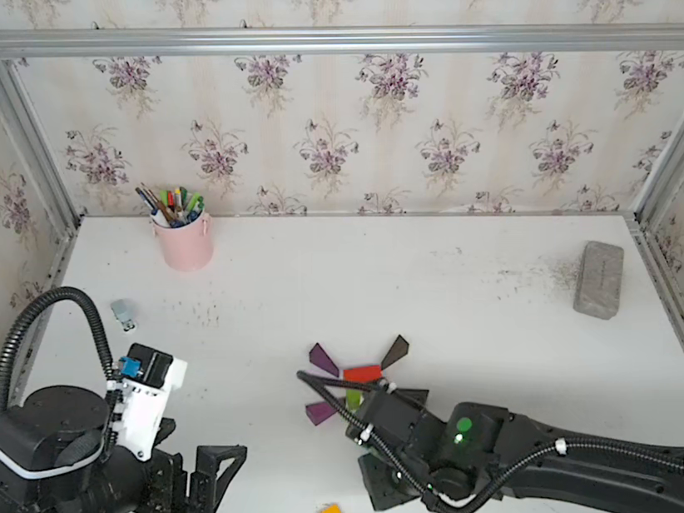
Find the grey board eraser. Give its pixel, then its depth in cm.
(600, 271), 110.4 cm
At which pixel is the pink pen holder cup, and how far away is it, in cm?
(185, 255), 112.9 cm
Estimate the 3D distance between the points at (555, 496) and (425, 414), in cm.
14.7
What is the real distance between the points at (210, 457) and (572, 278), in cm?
83.4
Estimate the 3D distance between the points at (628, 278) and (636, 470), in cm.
74.1
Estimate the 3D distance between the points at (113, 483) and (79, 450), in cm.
8.2
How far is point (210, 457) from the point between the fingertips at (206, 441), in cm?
10.3
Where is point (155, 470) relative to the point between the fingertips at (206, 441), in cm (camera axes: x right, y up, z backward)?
-2.0, 0.4, 10.2
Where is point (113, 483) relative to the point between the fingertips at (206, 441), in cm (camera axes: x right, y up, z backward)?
-4.5, 0.2, 12.9
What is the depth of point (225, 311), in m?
1.084
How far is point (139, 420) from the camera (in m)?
0.516
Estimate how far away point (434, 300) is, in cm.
112.3
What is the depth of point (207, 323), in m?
1.058
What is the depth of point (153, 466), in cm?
51.1
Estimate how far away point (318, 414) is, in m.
0.936
